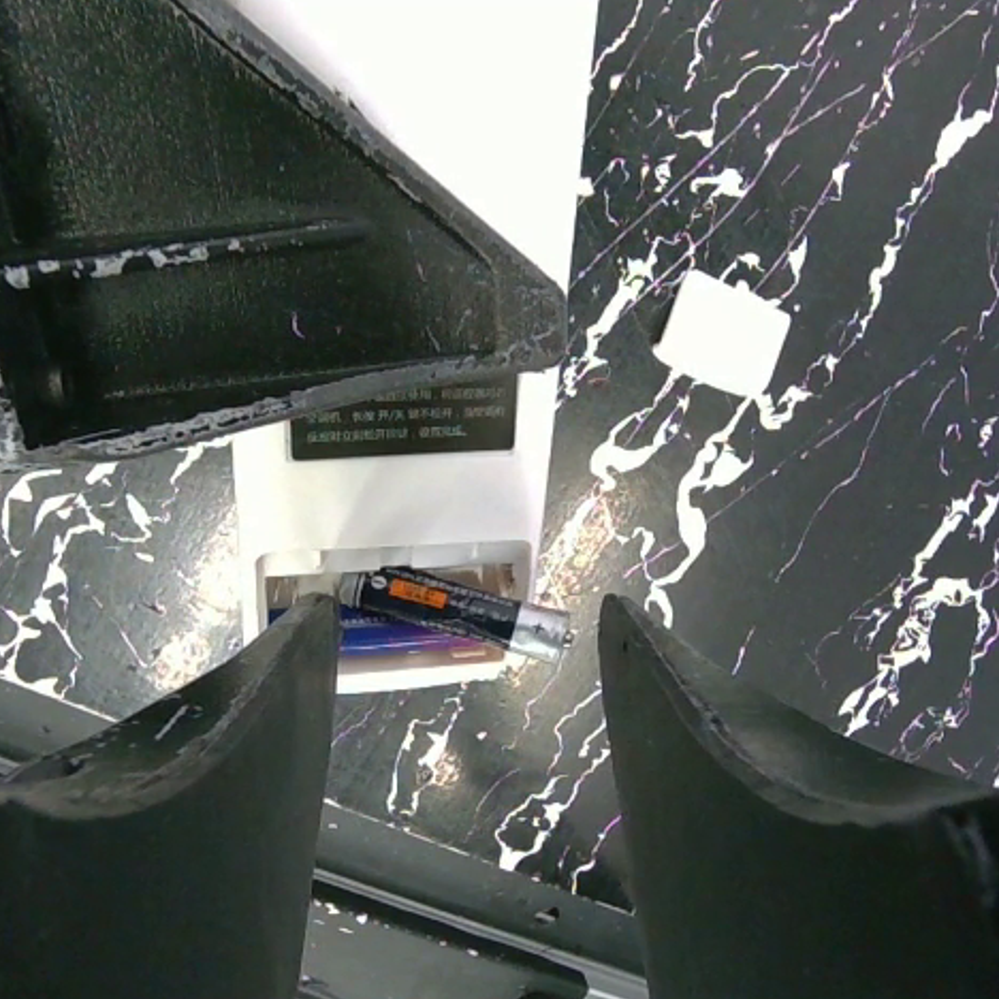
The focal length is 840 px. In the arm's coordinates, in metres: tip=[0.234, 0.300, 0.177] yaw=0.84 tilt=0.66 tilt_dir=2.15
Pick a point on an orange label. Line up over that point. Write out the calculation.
Orange label: at (413, 590)
Where the gripper would land: (472, 619)
Gap right in the image ≈ -0.010 m
Gap up in the image ≈ 0.006 m
Image right, in the arm's axes = (cos(yaw), sin(yaw)) = (cos(0.84), sin(0.84)) = (0.667, 0.745)
Image up, in the arm's axes = (-sin(yaw), cos(yaw)) = (-0.745, 0.667)
Move = gap right × image right + gap up × image up = -0.010 × (0.667, 0.745) + 0.006 × (-0.745, 0.667) = (-0.011, -0.003) m
Target = tip + move = (0.234, 0.300) + (-0.011, -0.003) = (0.223, 0.297) m
Length of the move = √((-0.011)² + (-0.003)²) = 0.011 m
Already lined up (within 0.02 m)? 0.011 < 0.02, so yes
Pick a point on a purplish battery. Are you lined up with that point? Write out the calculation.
Purplish battery: at (387, 635)
Where the gripper would land: (472, 619)
Gap right in the image ≈ -0.014 m
Gap up in the image ≈ -0.003 m
Image right, in the arm's axes = (cos(yaw), sin(yaw)) = (cos(0.84), sin(0.84)) = (0.667, 0.745)
Image up, in the arm's axes = (-sin(yaw), cos(yaw)) = (-0.745, 0.667)
Move = gap right × image right + gap up × image up = -0.014 × (0.667, 0.745) + (-0.003) × (-0.745, 0.667) = (-0.007, -0.012) m
Target = tip + move = (0.234, 0.300) + (-0.007, -0.012) = (0.227, 0.288) m
Length of the move = √((-0.007)² + (-0.012)²) = 0.014 m
Lined up (within 0.02 m)? 0.014 < 0.02, so yes
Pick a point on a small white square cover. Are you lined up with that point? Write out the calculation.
Small white square cover: at (731, 331)
Where the gripper would land: (472, 619)
Gap right in the image ≈ 0.133 m
Gap up in the image ≈ 0.045 m
Image right, in the arm's axes = (cos(yaw), sin(yaw)) = (cos(0.84), sin(0.84)) = (0.667, 0.745)
Image up, in the arm's axes = (-sin(yaw), cos(yaw)) = (-0.745, 0.667)
Move = gap right × image right + gap up × image up = 0.133 × (0.667, 0.745) + 0.045 × (-0.745, 0.667) = (0.055, 0.129) m
Target = tip + move = (0.234, 0.300) + (0.055, 0.129) = (0.289, 0.429) m
Length of the move = √(0.055² + 0.129²) = 0.140 m
Lined up (within 0.02 m)? 0.140 ≥ 0.02, so no
